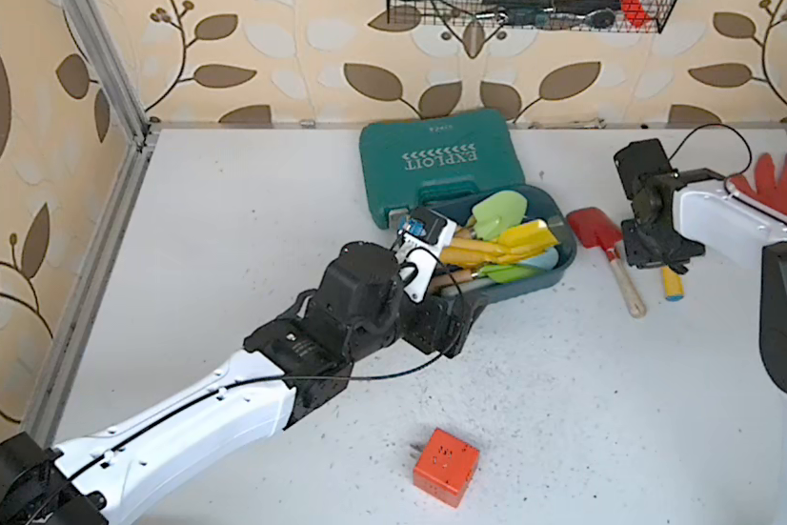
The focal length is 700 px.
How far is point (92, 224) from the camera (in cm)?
115.6
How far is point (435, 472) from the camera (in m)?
0.809
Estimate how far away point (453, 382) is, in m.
0.938
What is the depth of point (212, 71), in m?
1.176
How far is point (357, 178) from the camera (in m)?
1.138
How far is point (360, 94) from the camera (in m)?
1.220
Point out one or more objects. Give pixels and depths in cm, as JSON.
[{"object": "orange cube", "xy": [446, 466], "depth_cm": 80.8}]
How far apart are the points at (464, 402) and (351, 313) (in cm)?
35.2
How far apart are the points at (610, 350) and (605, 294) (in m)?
0.088
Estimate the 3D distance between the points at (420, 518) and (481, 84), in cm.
69.0
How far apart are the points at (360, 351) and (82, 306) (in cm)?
61.6
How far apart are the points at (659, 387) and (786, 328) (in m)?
0.385
